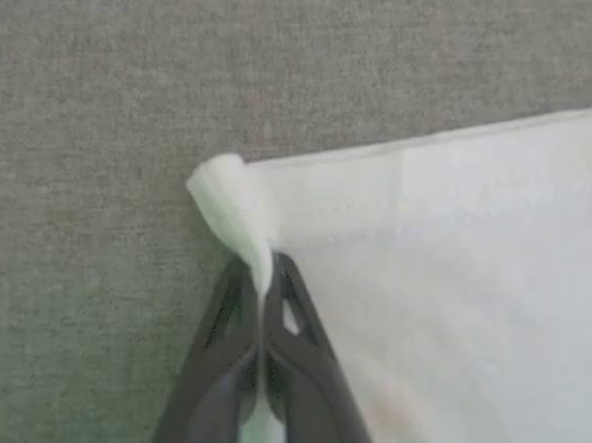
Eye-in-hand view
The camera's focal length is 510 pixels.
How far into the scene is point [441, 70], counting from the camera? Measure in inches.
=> 5.0in.
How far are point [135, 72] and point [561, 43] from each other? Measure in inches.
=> 4.1in.
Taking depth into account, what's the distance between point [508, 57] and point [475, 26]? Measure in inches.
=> 0.4in.
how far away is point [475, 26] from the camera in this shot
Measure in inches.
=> 5.1in.
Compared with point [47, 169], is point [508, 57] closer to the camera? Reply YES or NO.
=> NO.
